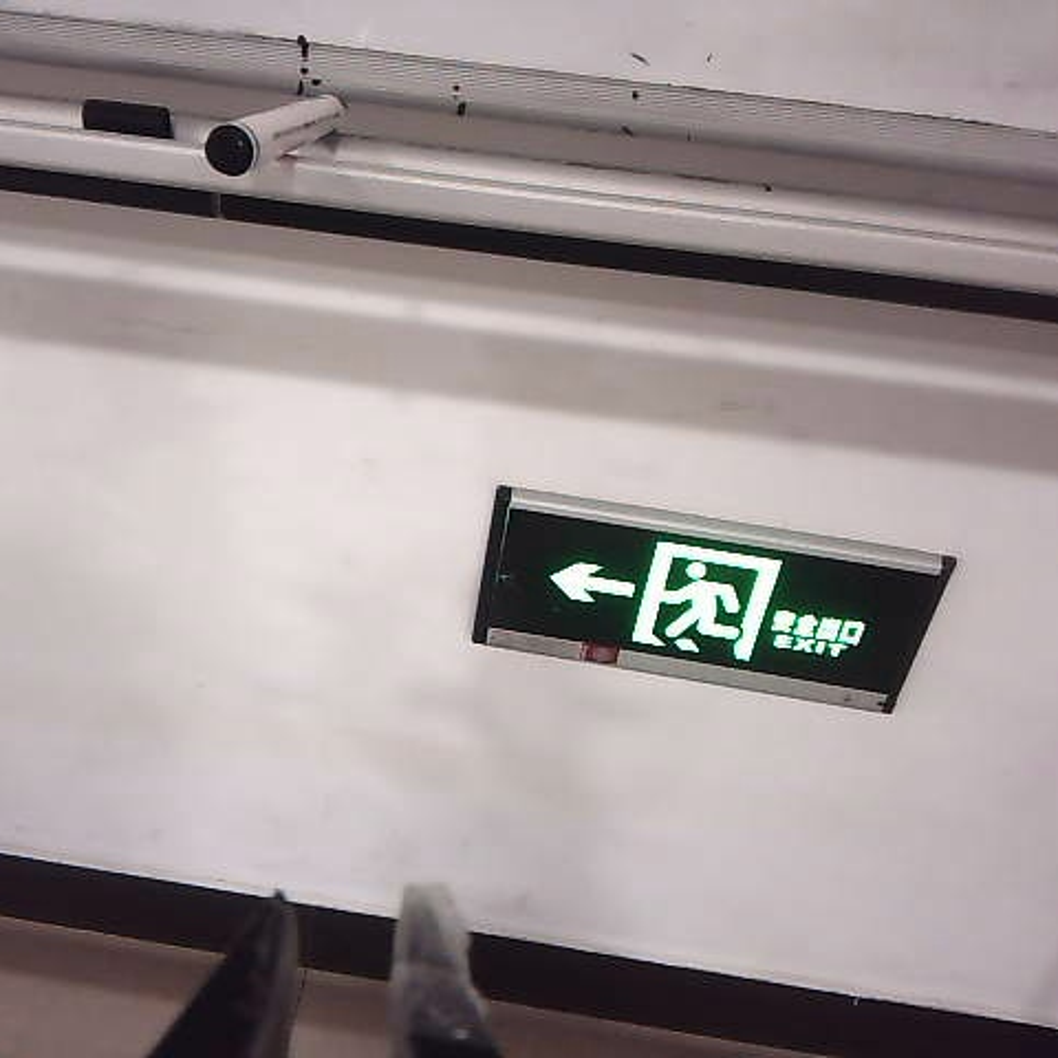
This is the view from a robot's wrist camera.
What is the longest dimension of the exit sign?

Somewhere around 36.8 centimeters.

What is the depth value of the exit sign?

84.5 centimeters.

